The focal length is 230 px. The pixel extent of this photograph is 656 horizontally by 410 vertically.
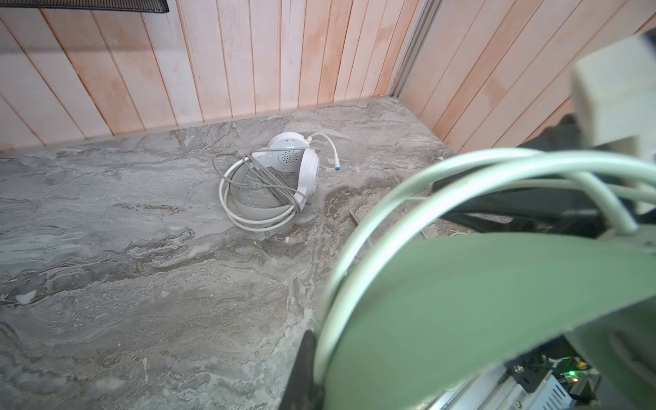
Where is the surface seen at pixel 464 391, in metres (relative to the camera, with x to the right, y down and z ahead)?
(0.232, 0.271, 0.371)

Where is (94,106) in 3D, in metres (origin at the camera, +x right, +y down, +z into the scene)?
(-0.484, -0.211, 0.491)

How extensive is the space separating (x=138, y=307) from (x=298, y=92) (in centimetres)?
64.1

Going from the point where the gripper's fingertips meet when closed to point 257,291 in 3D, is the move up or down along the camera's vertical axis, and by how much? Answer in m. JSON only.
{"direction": "down", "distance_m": 0.077}

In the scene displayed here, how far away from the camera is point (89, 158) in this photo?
47.8cm

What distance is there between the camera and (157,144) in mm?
532

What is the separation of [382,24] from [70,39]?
2.430ft

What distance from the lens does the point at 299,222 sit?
0.490 meters

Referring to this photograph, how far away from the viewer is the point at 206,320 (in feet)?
1.177

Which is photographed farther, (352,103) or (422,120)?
(422,120)

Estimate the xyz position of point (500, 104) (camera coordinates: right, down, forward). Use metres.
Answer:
(0.513, -0.286, 0.656)

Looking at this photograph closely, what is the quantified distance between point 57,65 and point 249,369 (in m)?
0.612

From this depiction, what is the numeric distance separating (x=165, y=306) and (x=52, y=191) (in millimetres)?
316

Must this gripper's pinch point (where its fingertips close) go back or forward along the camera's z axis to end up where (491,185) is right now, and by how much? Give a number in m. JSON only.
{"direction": "back", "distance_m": 0.034}

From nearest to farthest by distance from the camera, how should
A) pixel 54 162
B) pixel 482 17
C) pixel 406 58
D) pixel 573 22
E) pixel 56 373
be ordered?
1. pixel 56 373
2. pixel 54 162
3. pixel 573 22
4. pixel 482 17
5. pixel 406 58

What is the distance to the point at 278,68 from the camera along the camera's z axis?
63.5 centimetres

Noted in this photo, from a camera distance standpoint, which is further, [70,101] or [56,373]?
[70,101]

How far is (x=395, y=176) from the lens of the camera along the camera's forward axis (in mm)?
628

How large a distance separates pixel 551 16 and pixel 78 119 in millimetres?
1079

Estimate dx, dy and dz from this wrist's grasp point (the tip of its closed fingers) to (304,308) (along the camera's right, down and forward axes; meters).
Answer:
(-0.028, 0.105, 0.301)

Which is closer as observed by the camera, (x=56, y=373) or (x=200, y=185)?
(x=56, y=373)

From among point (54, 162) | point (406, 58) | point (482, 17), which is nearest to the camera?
point (54, 162)

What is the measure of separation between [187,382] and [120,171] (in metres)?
0.408

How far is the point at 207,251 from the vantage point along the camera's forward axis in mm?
417

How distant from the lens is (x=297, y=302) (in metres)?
0.398

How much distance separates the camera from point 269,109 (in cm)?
70.9

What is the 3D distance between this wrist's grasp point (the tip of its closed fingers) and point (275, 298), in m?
0.323
